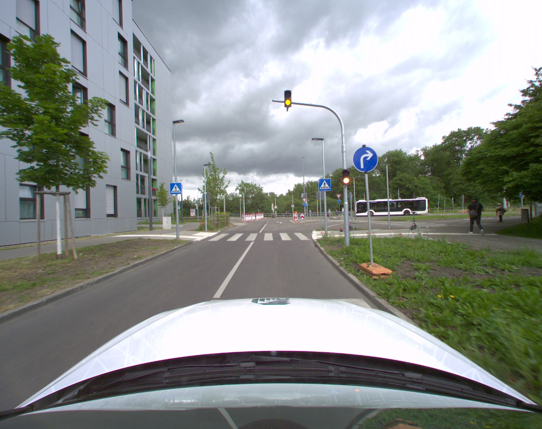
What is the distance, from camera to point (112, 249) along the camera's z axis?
8.54 m

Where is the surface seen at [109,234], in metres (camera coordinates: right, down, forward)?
(-10.44, 1.23, 14.76)

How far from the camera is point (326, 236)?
1097cm

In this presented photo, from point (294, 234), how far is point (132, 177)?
13218 mm

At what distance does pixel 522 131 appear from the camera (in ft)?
30.2

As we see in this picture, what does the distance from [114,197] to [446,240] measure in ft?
62.5

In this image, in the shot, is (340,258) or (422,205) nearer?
(340,258)

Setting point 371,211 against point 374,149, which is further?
point 371,211

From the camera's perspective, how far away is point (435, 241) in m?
8.29

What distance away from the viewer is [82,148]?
694 cm

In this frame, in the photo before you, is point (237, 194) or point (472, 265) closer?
point (472, 265)

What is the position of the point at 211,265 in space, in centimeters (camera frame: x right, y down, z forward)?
(-173, 145, 665)

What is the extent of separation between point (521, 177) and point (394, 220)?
20.4 m

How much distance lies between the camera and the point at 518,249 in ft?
20.3

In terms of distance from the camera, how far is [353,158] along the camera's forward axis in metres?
5.49

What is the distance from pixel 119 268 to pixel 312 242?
26.0 feet

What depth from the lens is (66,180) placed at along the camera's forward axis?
6.60 m

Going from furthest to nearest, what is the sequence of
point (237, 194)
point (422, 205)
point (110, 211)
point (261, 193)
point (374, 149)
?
point (237, 194), point (261, 193), point (422, 205), point (110, 211), point (374, 149)

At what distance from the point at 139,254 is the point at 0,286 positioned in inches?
143

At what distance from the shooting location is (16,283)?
4.57 m

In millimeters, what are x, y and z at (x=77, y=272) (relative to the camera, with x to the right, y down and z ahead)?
(-4711, 1383, 5576)

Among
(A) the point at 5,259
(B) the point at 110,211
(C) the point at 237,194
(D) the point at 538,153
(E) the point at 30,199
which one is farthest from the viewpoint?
(C) the point at 237,194

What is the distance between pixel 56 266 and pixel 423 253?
9.74 metres
